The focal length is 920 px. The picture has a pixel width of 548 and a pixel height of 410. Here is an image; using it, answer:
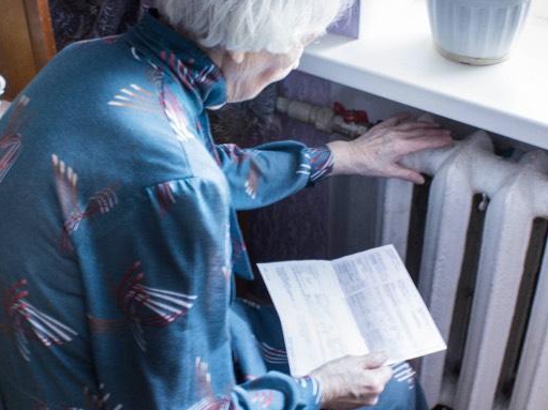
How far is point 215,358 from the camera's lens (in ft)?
3.75

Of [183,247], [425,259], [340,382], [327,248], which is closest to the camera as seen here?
[183,247]

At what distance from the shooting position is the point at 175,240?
1.04m

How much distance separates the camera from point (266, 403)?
1.22 meters

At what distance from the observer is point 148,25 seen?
3.70ft

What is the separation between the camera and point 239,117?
166cm

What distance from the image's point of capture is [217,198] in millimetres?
1059

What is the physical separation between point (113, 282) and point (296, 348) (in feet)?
1.28

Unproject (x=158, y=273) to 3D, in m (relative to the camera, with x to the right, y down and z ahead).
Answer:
(-0.13, 0.08, 1.05)

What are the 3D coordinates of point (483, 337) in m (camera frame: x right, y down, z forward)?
(0.34, 0.21, 1.52)

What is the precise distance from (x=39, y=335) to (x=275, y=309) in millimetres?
484

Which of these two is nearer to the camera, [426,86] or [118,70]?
[118,70]

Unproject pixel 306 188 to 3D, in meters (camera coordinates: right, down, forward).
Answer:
(0.06, -0.03, 1.75)

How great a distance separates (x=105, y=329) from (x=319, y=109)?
0.64 m

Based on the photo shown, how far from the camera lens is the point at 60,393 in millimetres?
1149

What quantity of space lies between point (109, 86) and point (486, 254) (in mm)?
668

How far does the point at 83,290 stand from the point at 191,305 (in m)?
0.13

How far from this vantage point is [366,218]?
1725 millimetres

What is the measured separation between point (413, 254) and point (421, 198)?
14 cm

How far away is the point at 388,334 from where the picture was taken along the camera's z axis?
4.48 feet

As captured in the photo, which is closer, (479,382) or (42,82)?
(42,82)

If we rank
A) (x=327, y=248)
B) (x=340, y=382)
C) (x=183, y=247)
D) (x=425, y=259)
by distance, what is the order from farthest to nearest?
(x=327, y=248) > (x=425, y=259) > (x=340, y=382) > (x=183, y=247)
